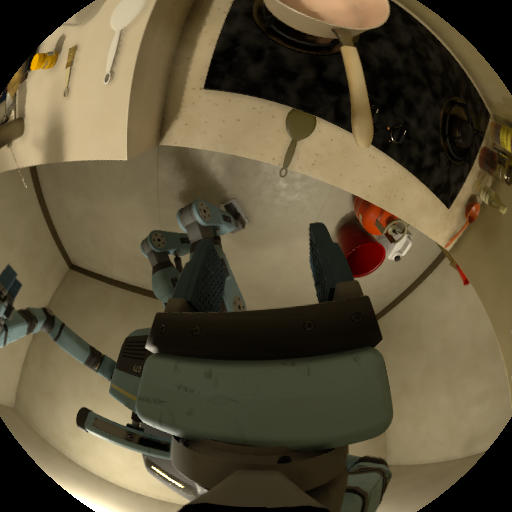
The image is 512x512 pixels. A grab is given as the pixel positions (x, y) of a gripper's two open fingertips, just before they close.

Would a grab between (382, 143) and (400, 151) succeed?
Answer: No

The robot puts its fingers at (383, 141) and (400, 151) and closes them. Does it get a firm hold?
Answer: No

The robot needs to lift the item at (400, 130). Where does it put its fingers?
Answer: [[391, 146], [401, 121]]

